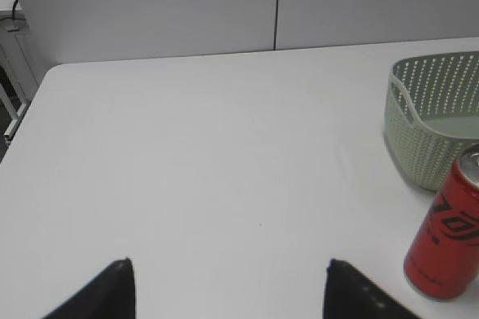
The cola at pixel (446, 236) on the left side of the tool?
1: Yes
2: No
2: No
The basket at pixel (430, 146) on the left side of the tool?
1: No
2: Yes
1: No
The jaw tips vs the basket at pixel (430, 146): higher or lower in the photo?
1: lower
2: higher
1: lower
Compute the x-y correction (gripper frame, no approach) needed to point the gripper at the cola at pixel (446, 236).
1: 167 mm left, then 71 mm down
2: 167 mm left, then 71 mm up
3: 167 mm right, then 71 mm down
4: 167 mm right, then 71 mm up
3: 167 mm right, then 71 mm down
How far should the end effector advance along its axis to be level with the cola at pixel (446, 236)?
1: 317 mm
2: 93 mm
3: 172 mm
3: 172 mm
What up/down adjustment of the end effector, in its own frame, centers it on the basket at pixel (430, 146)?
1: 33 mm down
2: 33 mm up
1: 33 mm down
